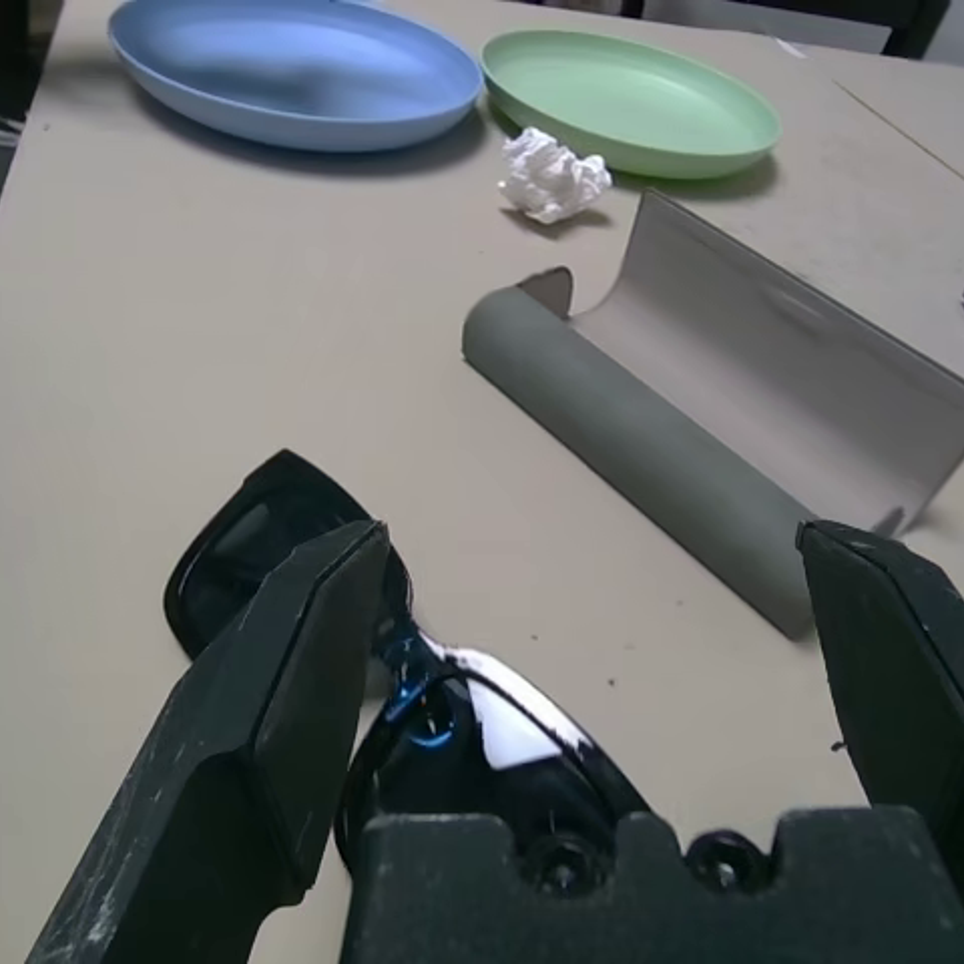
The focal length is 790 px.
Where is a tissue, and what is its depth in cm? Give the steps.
Position in the image: (551, 185)
Endpoints: (504, 160), (594, 200)
Size in pixels = √((594 - 504)² + (200 - 160)²) = 98 px
Physical size ≈ 4.7 cm
Distance from the camera = focal length × physical size / size in pixels = 790 × 4.7 / 98 = 37.9 cm
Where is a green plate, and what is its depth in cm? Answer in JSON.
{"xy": [649, 109], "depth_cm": 50.9}
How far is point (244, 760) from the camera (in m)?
0.08
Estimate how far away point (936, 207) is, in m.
0.51
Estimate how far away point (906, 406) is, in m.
0.26
